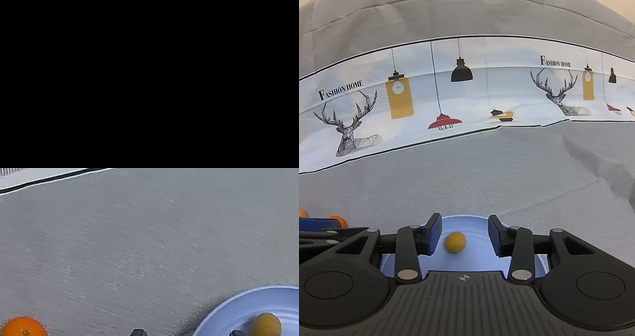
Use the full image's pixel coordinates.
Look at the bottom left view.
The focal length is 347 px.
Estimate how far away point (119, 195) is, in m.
0.353
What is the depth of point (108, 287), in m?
0.293
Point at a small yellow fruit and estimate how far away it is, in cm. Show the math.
Location: (265, 328)
Edges: (248, 330), (281, 330)
Apparent size = 281 − 248 = 33 px
True size ≈ 2.8 cm
Distance = focal length × true size ÷ apparent size = 347 × 2.8 ÷ 33 = 29.4 cm
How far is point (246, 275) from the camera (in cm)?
33.0
